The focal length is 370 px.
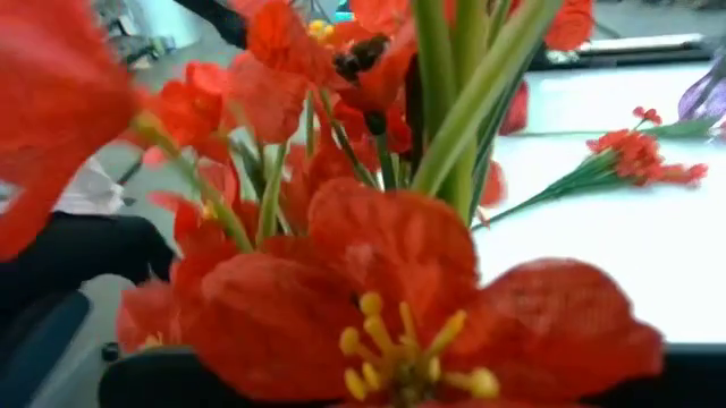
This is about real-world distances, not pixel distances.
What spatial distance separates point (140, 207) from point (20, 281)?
135.7 centimetres

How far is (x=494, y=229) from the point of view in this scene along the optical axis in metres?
0.442

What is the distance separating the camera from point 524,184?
50.5 cm

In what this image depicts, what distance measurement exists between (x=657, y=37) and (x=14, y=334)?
4.996ft

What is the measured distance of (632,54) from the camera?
0.769m

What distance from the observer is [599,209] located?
0.454m

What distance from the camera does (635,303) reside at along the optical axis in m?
0.348

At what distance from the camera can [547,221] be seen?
0.444m

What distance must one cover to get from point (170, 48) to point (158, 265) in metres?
4.170

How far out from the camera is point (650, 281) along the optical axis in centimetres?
36.6

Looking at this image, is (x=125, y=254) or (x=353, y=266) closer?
(x=353, y=266)

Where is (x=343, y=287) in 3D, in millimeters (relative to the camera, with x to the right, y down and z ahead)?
(-5, 15, 69)

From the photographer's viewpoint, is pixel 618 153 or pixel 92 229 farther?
pixel 92 229

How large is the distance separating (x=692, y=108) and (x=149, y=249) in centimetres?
113.9

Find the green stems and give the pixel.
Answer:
[454,103]

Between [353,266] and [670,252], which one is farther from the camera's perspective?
[670,252]

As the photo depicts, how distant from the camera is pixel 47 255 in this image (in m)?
0.763

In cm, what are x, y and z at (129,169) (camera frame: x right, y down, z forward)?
(-152.0, -23.1, 230.8)
